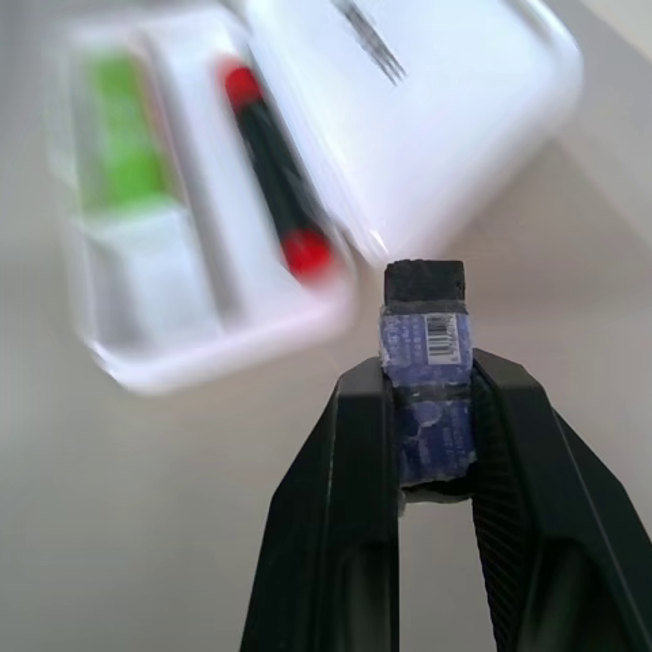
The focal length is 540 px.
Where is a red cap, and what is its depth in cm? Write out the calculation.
Location: (304, 247)
Edge pixels: (300, 230), (315, 275)
Size in the image = √((315 - 300)² + (275 - 230)²) = 47 px
Real size ≈ 1.7 cm
Depth = focal length × real size / size in the image = 540 × 1.7 / 47 = 19.5 cm
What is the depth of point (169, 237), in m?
0.210
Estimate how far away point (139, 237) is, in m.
0.209
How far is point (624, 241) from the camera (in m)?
0.215
